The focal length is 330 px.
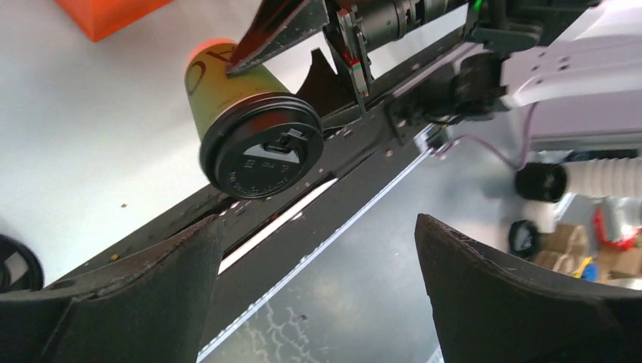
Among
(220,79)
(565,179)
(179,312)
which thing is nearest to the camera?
(179,312)

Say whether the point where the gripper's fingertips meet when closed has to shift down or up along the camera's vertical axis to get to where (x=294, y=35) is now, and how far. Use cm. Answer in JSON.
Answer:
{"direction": "up", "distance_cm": 11.4}

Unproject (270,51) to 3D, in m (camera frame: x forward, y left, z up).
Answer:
(0.215, 0.034, 0.087)

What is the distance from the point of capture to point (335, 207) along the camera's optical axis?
464mm

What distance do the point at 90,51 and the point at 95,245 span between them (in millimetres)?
183

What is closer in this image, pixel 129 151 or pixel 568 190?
pixel 129 151

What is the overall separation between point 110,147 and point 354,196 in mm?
309

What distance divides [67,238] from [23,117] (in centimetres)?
11.1

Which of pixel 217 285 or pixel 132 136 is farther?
pixel 217 285

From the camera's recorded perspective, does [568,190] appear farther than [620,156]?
Yes

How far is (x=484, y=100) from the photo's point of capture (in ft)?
1.445

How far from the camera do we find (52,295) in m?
0.060

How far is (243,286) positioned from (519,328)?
0.360 m

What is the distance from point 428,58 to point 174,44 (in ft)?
1.381

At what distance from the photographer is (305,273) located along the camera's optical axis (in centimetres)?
44.1

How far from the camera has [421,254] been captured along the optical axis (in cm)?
14.0

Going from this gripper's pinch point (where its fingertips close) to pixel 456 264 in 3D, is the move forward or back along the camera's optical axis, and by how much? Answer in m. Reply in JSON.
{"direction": "back", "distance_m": 0.046}

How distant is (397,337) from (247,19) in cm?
53.9

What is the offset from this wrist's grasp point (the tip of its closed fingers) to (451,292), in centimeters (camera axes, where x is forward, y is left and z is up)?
(-4.1, -4.5, -1.9)

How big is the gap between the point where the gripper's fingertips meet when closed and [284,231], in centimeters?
27.6

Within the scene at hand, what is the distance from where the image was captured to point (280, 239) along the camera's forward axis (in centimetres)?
41.5

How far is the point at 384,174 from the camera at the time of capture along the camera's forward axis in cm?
51.6

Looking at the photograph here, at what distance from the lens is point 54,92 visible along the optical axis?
11.26 inches

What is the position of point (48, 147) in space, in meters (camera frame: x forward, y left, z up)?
(0.285, 0.243, 0.032)

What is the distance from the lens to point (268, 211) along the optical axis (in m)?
0.408

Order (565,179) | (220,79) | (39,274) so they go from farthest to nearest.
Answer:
(565,179) > (39,274) > (220,79)

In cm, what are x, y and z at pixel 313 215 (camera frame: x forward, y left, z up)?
(44.3, 1.2, -4.4)
